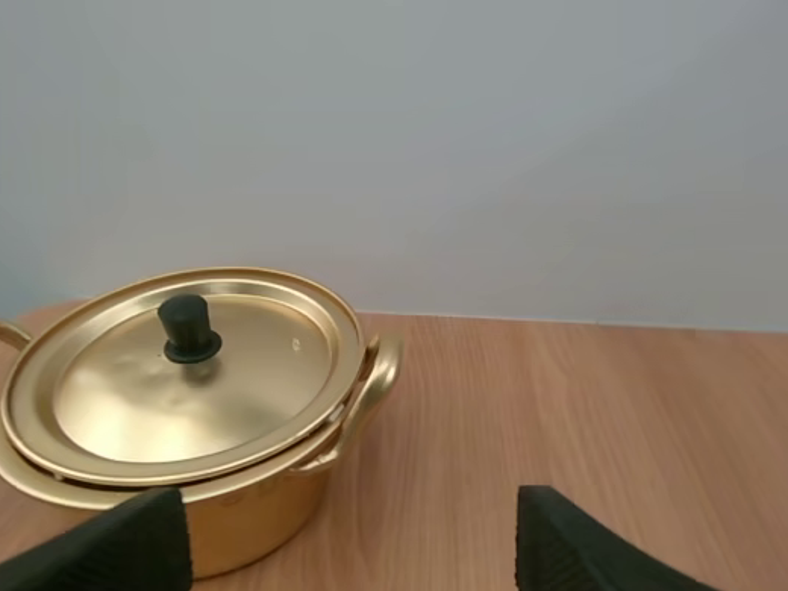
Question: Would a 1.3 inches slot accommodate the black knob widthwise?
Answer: Yes

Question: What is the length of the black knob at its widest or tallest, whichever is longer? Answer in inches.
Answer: 1.3

